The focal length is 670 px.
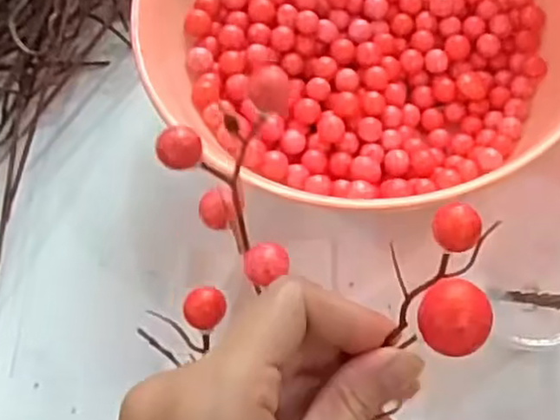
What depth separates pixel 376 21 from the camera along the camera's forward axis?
0.396m

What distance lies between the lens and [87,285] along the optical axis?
39.1cm

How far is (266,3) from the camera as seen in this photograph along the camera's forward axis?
1.276ft

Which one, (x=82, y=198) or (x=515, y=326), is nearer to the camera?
(x=515, y=326)

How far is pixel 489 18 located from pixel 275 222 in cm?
17.8

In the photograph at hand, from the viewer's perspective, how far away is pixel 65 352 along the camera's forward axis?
38.2 cm

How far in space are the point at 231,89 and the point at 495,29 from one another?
0.161 meters

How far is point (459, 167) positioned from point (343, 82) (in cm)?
8.4

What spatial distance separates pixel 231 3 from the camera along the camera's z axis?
38.9 cm

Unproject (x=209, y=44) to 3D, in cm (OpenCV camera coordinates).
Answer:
(-3.8, -9.3, 38.2)

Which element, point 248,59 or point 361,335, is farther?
point 248,59

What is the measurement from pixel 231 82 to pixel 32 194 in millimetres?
134

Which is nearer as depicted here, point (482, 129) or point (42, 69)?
point (482, 129)

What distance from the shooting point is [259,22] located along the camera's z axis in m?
0.388

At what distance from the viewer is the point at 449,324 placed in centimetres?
20.0

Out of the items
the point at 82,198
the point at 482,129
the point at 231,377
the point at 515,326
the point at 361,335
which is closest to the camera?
the point at 231,377

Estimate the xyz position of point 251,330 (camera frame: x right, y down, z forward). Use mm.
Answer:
(-7, 32, 188)

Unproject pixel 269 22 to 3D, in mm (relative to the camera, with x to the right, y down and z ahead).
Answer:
(-5, -109, 389)

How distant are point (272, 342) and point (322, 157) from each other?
0.187 m

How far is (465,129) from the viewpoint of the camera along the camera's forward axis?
37.4 centimetres

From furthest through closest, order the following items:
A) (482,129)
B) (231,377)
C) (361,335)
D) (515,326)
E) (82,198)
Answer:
(82,198), (482,129), (515,326), (361,335), (231,377)

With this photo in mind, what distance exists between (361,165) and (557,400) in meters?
0.154

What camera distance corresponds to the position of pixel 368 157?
35.8cm
